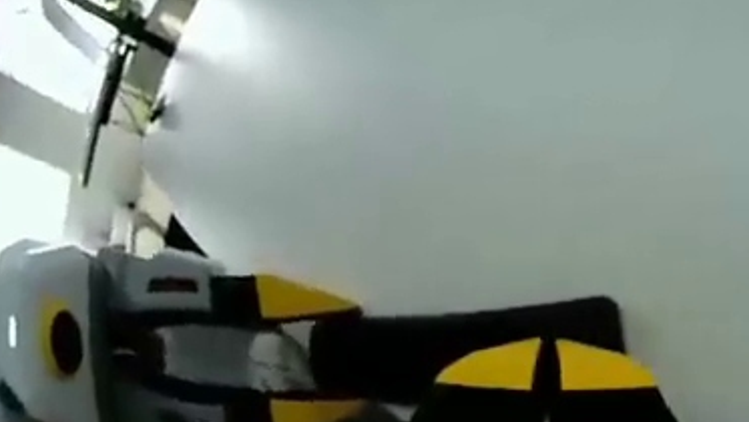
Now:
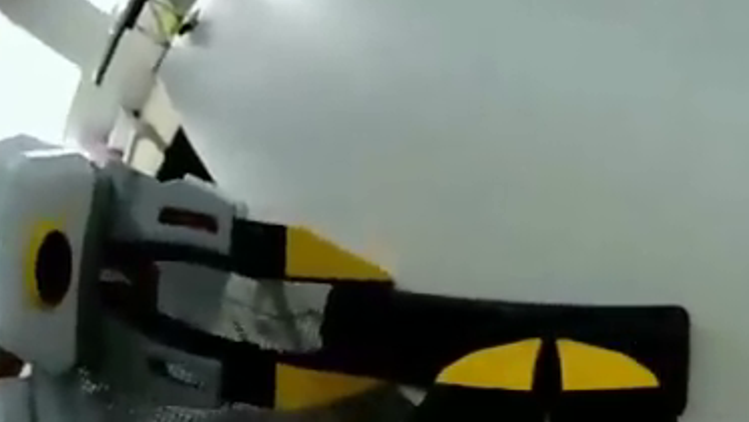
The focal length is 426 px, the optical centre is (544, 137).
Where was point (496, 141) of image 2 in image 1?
[437, 161]
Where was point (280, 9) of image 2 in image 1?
[235, 75]
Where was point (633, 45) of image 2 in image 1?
[548, 40]
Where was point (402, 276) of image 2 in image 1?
[369, 304]
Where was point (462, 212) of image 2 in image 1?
[418, 234]
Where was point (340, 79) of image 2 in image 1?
[296, 131]
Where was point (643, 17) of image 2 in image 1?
[554, 10]
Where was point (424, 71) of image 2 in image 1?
[366, 108]
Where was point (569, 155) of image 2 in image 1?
[503, 161]
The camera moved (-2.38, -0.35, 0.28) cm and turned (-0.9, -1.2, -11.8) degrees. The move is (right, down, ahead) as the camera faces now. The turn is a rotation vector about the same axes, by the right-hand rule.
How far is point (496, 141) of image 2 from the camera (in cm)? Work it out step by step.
Match in image 1: (437, 161)
Lens distortion: small
Without the rotation = (437, 161) rotated by (0.9, 1.2, 11.8) degrees = (444, 133)
Disparity in x = 444 - 496 = -52 px
Pixels from centre = 444 - 544 = -100 px
Depth = (focal length × move right - pixels from centre × move ahead) / disparity = (426 × (-2.38) - (-100) × 0.28) / (-52) = (-1013.88 - (-28)) / (-52) = -985.88 / (-52) = 19.0 cm
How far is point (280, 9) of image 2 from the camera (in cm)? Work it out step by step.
Match in image 1: (235, 75)
Lens distortion: too large to triangulate
Depth by eye ≈ 32.6 cm
